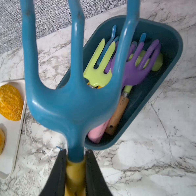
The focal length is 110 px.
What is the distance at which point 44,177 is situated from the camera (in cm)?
27.2

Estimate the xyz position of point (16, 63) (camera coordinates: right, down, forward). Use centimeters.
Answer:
(-36.7, -14.7, 42.5)

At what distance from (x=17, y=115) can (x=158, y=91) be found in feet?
1.289

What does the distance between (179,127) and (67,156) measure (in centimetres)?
22.1

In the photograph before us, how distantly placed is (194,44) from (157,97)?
119 mm

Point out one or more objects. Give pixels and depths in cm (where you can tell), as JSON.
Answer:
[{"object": "blue three-tined rake", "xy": [73, 105]}, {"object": "box", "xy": [173, 44], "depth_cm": 21.2}]

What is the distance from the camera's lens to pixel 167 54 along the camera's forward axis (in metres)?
0.233

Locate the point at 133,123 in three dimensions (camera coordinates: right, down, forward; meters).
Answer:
(0.069, 0.048, 0.250)

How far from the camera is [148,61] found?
236 mm

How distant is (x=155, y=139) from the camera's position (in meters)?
0.236

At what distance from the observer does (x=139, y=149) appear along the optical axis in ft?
0.780

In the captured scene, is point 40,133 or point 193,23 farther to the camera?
point 40,133

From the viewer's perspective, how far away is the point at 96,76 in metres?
0.234

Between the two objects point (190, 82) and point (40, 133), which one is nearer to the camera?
point (190, 82)

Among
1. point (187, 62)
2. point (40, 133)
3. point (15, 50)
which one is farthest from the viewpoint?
point (15, 50)

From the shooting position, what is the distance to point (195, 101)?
236 millimetres

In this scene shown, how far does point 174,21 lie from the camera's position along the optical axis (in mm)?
278

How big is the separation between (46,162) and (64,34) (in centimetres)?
39.4
